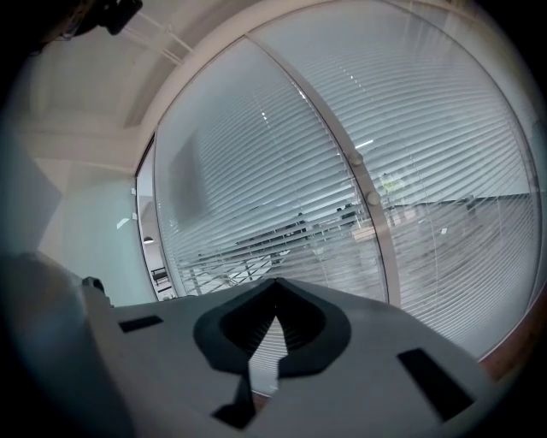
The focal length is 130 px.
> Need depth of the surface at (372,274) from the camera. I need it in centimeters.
approximately 26.9 centimeters
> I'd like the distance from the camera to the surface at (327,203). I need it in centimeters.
approximately 32.1 centimeters
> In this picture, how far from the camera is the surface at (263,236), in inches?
approximately 15.8 inches
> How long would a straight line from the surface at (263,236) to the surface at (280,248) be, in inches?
approximately 2.6 inches
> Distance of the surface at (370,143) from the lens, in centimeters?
approximately 25.1 centimeters
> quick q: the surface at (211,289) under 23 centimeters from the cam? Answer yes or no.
no
